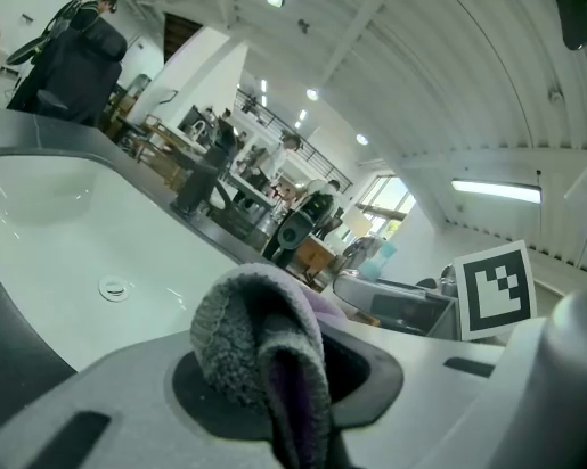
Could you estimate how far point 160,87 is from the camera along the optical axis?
1.900 m

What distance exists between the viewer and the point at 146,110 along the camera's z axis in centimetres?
201.0

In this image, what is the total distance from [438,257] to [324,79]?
3.980 metres

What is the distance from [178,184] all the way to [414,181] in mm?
4047

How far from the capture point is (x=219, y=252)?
0.317m

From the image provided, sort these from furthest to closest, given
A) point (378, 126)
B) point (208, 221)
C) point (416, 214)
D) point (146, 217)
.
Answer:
point (416, 214), point (378, 126), point (208, 221), point (146, 217)

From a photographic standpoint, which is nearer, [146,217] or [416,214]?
[146,217]

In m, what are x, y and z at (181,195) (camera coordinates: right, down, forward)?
(-0.230, -0.081, 0.310)

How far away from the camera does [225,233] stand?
1.307ft

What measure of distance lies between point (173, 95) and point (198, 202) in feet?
12.246

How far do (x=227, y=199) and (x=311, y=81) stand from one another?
2248 mm

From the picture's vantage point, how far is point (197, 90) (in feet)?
6.257

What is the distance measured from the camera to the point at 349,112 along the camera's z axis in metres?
2.369

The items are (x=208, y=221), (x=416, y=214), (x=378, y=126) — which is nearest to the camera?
(x=208, y=221)

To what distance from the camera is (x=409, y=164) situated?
8.149 feet

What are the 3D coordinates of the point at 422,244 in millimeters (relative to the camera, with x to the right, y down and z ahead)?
(3023, 247, 3600)

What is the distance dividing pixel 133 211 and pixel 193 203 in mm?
120

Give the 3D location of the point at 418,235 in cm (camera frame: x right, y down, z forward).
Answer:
(306.4, 3.5, 377.6)

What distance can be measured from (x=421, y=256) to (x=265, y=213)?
3.555m

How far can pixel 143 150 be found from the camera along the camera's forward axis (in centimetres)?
173.1

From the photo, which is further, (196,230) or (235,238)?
(235,238)

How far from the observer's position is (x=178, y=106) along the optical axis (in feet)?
6.098

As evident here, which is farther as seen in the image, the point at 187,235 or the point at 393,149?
the point at 393,149
